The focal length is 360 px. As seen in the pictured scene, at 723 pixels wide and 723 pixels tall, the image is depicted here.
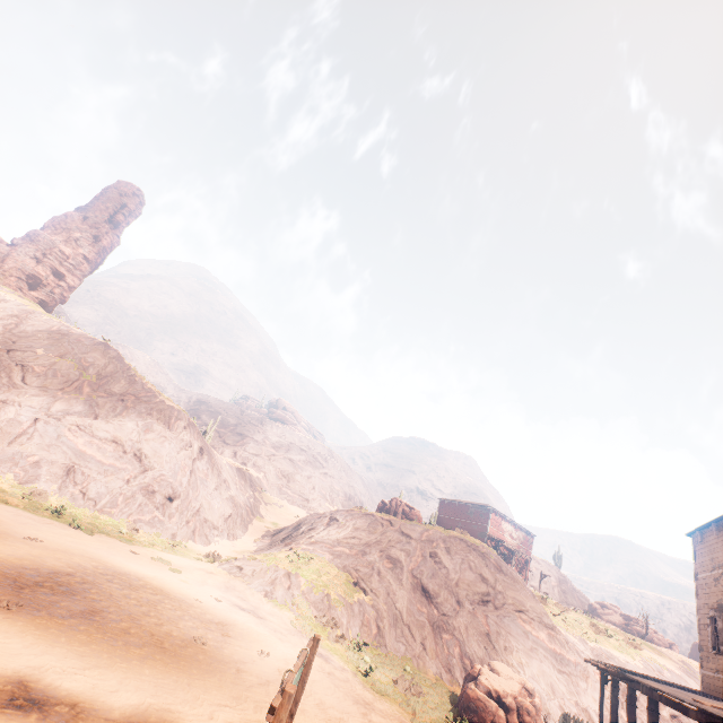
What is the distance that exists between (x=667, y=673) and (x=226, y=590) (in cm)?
3415

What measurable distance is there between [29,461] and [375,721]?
82.1ft

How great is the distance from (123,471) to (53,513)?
23.0 feet

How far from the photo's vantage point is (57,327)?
37156mm

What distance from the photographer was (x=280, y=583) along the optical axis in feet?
67.3

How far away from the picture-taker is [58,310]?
6794cm

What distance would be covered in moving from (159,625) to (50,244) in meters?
61.0

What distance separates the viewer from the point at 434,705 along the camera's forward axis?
46.7 feet

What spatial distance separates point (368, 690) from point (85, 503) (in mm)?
20594

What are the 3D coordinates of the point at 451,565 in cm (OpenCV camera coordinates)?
(654, 1485, 2633)

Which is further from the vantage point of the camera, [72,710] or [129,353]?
[129,353]

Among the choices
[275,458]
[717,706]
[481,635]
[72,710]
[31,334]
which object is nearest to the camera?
[72,710]

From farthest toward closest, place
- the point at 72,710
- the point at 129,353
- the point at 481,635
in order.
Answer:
1. the point at 129,353
2. the point at 481,635
3. the point at 72,710

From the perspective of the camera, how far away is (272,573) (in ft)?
69.7

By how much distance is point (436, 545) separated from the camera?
28016 millimetres

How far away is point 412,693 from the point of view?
14078 mm

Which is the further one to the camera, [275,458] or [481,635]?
[275,458]

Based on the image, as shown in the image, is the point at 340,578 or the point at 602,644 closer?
the point at 340,578

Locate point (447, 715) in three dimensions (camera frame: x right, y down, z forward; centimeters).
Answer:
(329, 1349, 1377)

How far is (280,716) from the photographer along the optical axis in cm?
372

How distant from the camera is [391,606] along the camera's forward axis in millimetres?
21953

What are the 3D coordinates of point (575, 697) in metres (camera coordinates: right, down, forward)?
(12.62, 19.81, 21.31)

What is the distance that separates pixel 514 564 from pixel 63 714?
4885cm
